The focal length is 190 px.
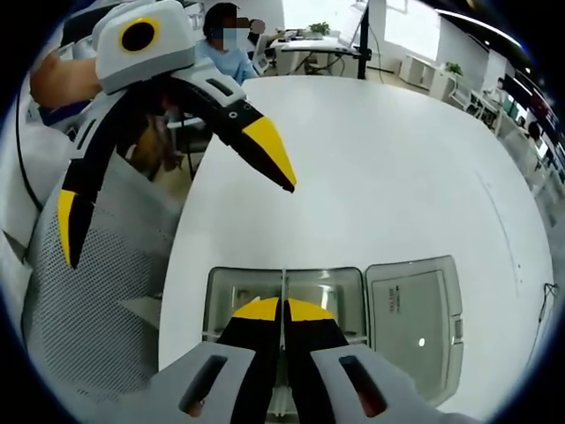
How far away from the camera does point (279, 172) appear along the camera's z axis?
10.8cm

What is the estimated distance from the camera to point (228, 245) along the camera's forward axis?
193 mm

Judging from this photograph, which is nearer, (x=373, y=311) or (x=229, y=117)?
(x=229, y=117)

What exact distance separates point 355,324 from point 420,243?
130mm

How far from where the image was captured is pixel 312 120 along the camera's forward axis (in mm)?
314

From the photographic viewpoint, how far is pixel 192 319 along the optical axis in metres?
0.15

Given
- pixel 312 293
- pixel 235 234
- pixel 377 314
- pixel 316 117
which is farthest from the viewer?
pixel 316 117

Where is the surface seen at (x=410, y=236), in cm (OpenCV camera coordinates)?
(15.0, 2.4, 18.1)

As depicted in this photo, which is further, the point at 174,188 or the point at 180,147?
the point at 174,188

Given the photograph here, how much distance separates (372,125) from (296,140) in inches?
6.43

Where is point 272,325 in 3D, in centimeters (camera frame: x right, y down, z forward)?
(-0.5, 4.9, 7.4)

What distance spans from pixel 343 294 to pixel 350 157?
192 millimetres

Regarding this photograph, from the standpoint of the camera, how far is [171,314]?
15.1 centimetres

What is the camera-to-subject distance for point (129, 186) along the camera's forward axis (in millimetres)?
161

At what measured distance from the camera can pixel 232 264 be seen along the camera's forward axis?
0.592ft

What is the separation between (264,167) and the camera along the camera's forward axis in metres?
0.11

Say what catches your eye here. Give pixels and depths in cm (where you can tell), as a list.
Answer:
- thin clear divider (282, 281)
- box (216, 301): 12.8 cm

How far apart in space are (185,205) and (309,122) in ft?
0.83
